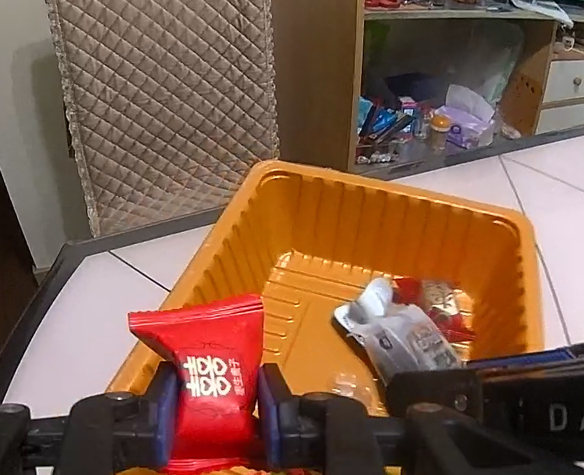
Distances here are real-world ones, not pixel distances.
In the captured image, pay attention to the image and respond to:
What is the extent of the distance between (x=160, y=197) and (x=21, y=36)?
0.498 meters

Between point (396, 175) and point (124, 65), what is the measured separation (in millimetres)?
614

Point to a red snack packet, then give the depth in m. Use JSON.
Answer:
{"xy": [210, 381], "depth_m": 0.134}

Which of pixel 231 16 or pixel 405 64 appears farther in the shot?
pixel 405 64

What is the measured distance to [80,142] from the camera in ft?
2.971

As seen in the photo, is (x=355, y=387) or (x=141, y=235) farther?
(x=141, y=235)

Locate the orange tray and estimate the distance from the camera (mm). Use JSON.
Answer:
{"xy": [374, 224], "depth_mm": 372}

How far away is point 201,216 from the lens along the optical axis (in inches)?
17.14

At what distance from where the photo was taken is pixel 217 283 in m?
0.302

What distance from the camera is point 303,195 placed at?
37.9 cm

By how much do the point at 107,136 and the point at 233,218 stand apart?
703mm

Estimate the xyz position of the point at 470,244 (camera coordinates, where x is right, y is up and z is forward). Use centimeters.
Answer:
(13.4, -0.5, 35.6)

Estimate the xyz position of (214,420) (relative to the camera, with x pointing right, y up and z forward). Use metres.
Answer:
(-0.020, -0.049, 0.126)

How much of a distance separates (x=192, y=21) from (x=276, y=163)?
637 millimetres

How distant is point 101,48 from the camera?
83.2 cm

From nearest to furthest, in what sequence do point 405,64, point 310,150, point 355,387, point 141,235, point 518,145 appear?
point 355,387 → point 141,235 → point 518,145 → point 310,150 → point 405,64

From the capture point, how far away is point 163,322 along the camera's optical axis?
0.482ft

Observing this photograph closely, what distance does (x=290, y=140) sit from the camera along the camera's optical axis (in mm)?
1267

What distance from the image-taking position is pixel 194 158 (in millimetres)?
1032
